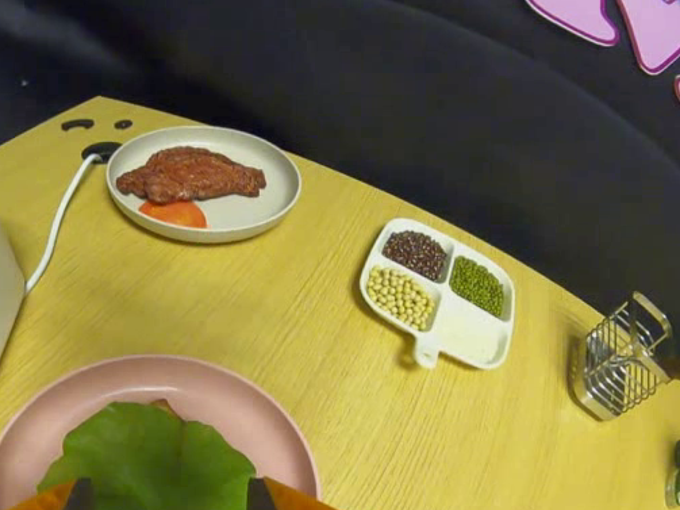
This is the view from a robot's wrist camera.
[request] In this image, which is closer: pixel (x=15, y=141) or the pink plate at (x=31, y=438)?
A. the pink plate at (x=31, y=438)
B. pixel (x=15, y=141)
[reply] A
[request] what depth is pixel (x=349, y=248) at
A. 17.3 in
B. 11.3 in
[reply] A
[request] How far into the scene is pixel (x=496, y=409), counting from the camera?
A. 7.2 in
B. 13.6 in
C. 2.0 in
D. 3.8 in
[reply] B
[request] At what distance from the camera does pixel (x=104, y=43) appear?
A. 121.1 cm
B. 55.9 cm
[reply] B
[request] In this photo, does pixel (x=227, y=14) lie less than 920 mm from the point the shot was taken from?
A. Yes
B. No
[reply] A
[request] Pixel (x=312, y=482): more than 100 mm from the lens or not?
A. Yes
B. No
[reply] A
